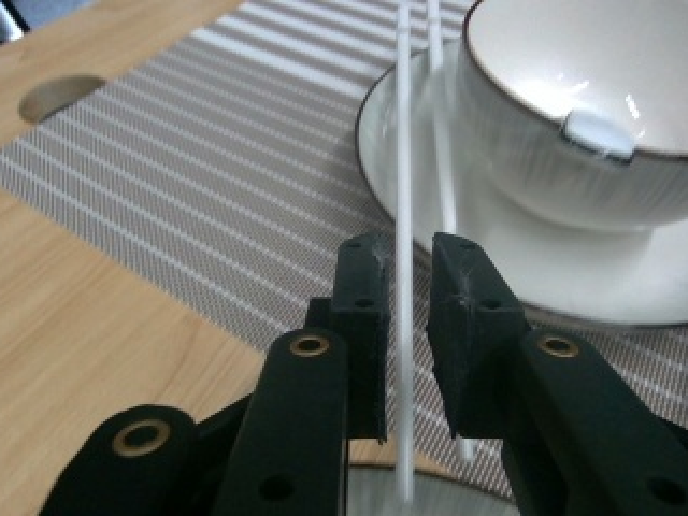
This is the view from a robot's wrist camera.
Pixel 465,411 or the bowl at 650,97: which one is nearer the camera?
pixel 465,411
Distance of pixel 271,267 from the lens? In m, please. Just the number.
0.195
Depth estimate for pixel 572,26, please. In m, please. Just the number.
0.194
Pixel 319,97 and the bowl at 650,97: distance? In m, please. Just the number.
0.164
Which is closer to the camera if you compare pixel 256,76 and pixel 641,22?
pixel 641,22
